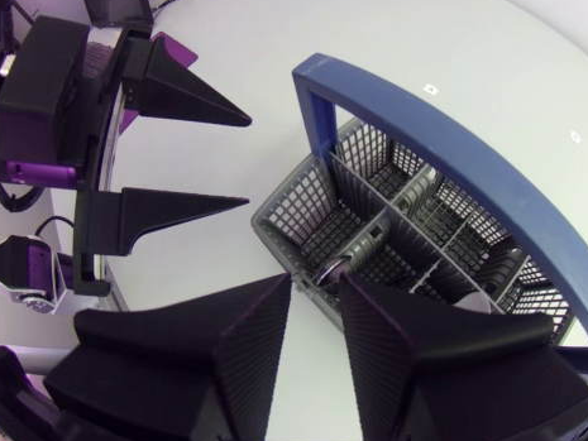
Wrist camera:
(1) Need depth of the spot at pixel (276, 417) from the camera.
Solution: Roughly 0.261m
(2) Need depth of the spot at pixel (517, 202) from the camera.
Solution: Roughly 0.065m
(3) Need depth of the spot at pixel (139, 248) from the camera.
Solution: Roughly 0.367m
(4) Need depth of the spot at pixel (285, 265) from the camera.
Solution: Roughly 0.182m
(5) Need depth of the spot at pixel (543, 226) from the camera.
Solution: Roughly 0.061m
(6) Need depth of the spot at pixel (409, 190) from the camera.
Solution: Roughly 0.197m
